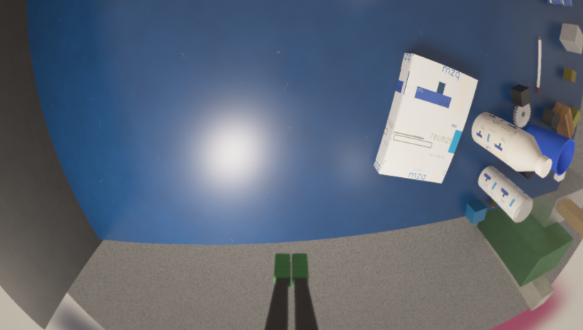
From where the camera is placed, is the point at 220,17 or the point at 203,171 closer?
the point at 220,17

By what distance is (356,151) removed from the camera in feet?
1.261

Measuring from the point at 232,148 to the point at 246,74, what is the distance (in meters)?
0.121

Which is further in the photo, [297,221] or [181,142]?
[297,221]

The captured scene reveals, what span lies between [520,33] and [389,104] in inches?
13.26

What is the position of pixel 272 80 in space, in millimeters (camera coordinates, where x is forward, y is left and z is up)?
(335, 27, 122)

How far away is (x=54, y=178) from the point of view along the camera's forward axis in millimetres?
377

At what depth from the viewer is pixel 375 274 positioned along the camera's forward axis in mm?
1694

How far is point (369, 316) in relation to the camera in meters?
2.023

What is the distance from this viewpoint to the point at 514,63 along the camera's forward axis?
0.966 ft

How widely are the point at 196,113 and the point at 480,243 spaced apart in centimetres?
231.5

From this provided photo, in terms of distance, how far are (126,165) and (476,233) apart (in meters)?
2.246

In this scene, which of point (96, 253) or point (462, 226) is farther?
point (96, 253)

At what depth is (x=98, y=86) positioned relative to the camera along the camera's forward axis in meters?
0.327

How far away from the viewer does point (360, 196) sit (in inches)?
16.66

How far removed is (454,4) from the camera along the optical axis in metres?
0.265

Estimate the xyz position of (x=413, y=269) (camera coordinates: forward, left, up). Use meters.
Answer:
(1.689, -0.998, -0.856)
